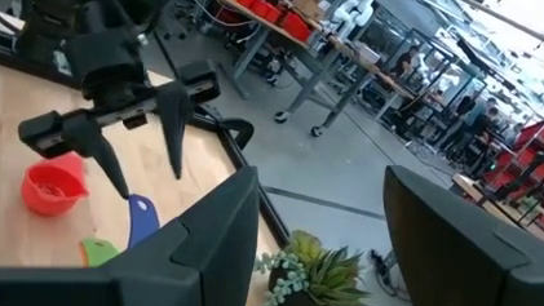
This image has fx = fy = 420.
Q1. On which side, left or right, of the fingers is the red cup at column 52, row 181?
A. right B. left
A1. B. left

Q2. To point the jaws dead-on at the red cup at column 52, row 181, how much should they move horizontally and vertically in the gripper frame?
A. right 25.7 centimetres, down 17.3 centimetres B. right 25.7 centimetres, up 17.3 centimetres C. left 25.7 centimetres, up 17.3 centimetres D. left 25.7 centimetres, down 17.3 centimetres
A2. D. left 25.7 centimetres, down 17.3 centimetres

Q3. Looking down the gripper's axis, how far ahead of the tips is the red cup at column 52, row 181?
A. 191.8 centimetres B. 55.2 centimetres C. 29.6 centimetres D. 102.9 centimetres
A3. C. 29.6 centimetres

